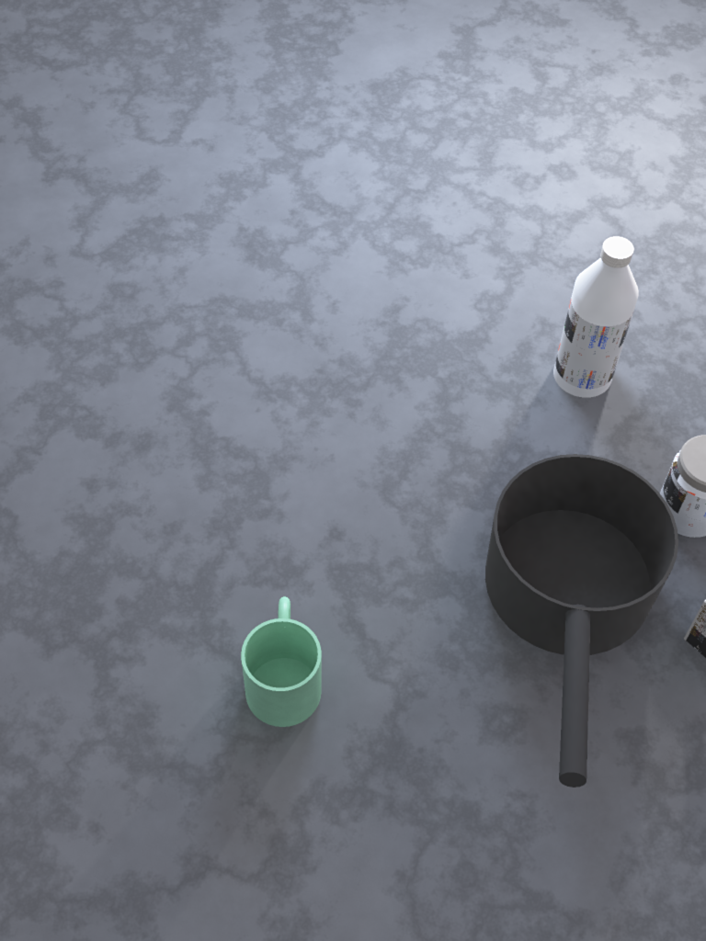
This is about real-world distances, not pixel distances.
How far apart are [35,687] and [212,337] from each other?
1.470 feet

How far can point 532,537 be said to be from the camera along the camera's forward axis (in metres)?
1.223

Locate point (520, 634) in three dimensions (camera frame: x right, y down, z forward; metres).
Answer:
(0.160, 0.156, 1.158)

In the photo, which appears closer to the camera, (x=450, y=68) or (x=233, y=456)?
(x=233, y=456)

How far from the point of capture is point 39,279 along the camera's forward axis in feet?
4.632

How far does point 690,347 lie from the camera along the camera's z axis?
1375 mm

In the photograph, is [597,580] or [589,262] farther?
[589,262]

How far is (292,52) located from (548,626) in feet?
3.062

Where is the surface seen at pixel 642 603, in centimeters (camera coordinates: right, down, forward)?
(25.9, 11.9, 108.8)

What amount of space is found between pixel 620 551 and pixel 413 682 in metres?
0.255

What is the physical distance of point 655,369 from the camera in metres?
1.355

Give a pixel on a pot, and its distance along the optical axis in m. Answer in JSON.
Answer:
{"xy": [578, 558], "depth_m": 1.210}

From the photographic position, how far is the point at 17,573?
1.190m

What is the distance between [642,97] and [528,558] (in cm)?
74.6

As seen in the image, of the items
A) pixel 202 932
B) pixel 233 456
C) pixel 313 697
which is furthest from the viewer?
pixel 233 456

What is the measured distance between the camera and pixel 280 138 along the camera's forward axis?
5.119 feet

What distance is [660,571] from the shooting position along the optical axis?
3.802ft

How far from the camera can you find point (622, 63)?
1662mm
